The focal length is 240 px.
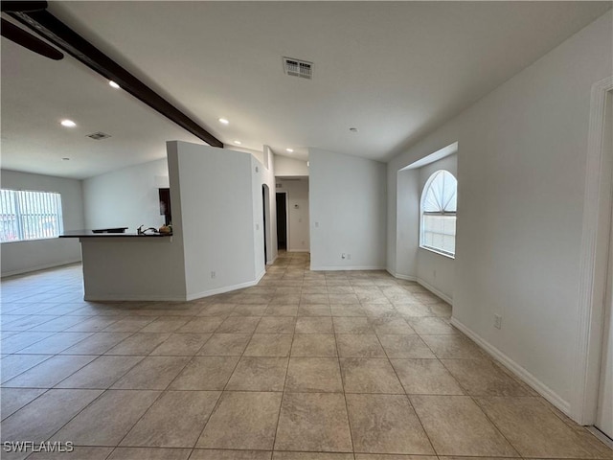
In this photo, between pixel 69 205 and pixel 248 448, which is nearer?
pixel 248 448

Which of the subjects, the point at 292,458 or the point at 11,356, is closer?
the point at 292,458

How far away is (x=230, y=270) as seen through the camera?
4.37 meters

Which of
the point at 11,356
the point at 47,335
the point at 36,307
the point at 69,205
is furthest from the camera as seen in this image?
the point at 69,205

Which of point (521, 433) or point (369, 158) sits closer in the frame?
point (521, 433)

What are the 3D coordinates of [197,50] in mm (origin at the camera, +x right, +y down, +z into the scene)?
(-1077, -1779, 2355)

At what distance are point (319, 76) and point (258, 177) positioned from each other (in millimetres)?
2890

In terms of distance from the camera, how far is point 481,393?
182 cm

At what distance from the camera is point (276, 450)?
54.7 inches

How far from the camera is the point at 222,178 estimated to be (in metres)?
4.18

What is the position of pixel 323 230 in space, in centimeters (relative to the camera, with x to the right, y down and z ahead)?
(40, 1, 571)

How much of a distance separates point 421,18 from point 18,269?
9.31m

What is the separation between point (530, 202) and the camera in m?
1.87

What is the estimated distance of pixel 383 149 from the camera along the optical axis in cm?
464

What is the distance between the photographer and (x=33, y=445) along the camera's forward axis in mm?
1438

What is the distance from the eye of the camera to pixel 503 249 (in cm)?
216

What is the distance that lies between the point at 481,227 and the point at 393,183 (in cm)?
288

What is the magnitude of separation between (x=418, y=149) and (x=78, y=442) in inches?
188

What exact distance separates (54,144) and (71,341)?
4.64 m

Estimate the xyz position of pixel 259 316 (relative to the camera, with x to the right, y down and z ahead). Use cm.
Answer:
(-65, 119, 325)

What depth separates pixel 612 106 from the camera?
1.42 metres

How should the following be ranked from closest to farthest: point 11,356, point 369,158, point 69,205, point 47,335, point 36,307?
point 11,356
point 47,335
point 36,307
point 369,158
point 69,205

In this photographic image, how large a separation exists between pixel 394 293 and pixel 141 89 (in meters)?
5.13
